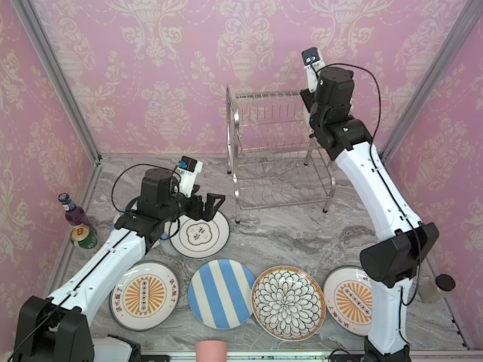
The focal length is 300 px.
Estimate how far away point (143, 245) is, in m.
0.582
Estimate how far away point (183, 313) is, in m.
0.850
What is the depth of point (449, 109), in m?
0.932
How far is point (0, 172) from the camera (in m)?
0.767
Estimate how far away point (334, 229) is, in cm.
102.0
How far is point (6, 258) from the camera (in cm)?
77.4
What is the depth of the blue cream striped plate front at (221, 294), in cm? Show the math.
Real size: about 19.7 cm
Endpoints: (221, 259), (221, 329)
Size in the image = 329 - 259 = 70 px
Distance from the camera = focal length * real size / size in the image = 300 * 19.7 / 70 = 84.4 cm
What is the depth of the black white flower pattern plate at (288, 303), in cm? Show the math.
Real size: about 20.5 cm
Endpoints: (251, 303), (326, 303)
Size in the image = 326 - 251 = 75 px
Distance from the camera = focal length * real size / size in the image = 300 * 20.5 / 75 = 82.0 cm
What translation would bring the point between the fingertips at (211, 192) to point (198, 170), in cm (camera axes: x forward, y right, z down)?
-8.9, -2.5, -5.5
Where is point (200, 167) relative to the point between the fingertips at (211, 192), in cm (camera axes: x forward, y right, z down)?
-8.6, -2.3, -6.2
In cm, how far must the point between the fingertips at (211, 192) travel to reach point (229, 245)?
24.6
